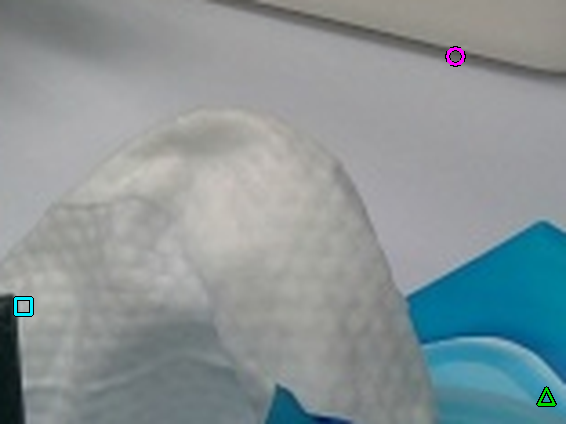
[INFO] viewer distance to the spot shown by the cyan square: 13cm
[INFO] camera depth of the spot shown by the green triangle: 15cm
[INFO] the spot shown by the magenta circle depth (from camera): 37cm
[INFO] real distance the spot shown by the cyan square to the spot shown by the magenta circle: 28cm
